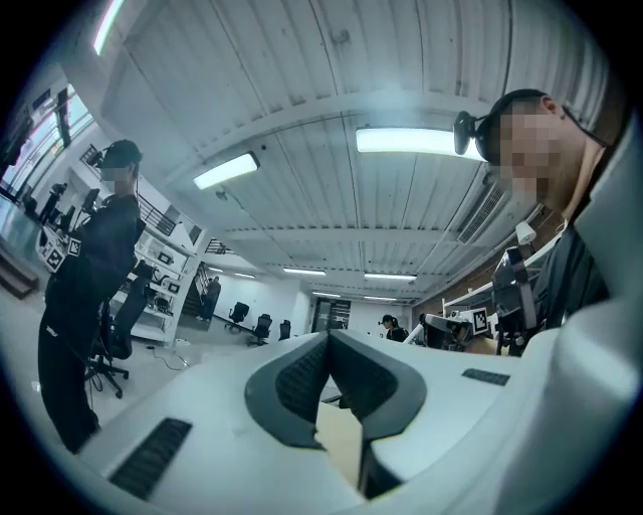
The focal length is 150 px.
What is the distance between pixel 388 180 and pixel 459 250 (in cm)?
237.7

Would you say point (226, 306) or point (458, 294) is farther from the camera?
point (226, 306)

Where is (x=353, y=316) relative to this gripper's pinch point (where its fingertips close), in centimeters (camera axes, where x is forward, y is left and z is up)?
(472.4, -98.1, -201.9)

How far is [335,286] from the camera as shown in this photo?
201.42 inches

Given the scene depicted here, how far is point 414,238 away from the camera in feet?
7.496

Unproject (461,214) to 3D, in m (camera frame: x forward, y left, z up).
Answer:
(1.768, -2.064, 0.599)

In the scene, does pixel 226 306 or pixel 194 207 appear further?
pixel 226 306

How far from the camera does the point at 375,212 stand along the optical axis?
7.169 feet

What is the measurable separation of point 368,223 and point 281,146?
1.717 meters

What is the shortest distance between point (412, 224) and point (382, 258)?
4.334 ft

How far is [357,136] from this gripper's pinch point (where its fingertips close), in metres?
1.295

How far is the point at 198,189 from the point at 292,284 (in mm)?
3773

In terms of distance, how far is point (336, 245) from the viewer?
329.4cm

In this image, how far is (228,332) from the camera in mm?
4512

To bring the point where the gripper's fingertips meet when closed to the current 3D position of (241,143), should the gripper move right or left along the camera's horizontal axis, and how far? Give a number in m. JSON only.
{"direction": "left", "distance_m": 0.984}

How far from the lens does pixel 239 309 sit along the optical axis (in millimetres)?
4962

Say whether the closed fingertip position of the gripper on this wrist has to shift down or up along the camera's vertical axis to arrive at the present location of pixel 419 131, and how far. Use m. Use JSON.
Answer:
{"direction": "up", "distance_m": 0.928}

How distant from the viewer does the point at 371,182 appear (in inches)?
67.92

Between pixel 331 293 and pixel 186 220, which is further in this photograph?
pixel 186 220

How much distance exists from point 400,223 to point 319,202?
1.331m

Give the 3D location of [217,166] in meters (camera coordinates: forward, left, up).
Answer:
(1.371, 1.205, 1.003)

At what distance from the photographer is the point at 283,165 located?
66.98 inches

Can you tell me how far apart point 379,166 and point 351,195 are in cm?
56.5

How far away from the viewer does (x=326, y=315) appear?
5.004m

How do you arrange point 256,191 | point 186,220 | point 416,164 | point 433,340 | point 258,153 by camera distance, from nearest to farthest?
point 433,340 < point 416,164 < point 258,153 < point 256,191 < point 186,220

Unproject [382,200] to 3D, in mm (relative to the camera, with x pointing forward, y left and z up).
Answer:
(1949, -807, 745)

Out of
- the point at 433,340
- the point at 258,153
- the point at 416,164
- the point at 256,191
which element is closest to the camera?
the point at 433,340
